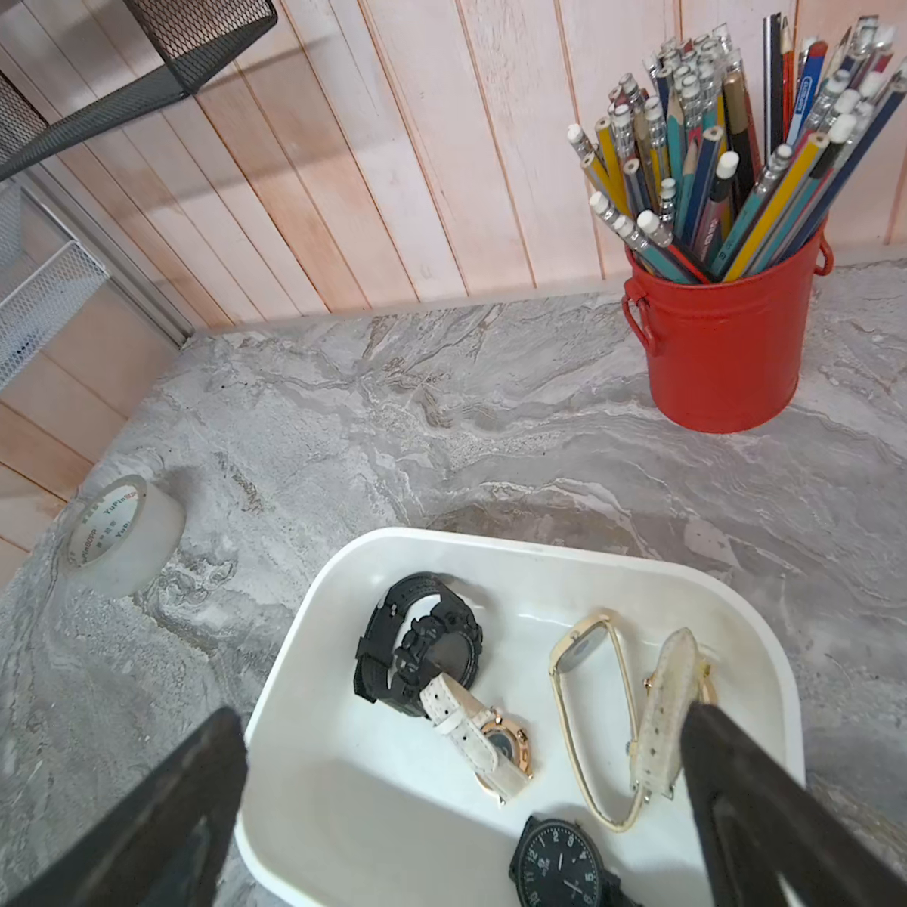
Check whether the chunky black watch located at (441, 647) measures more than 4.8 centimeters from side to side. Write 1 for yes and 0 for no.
1
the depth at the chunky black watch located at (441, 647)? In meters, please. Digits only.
0.278
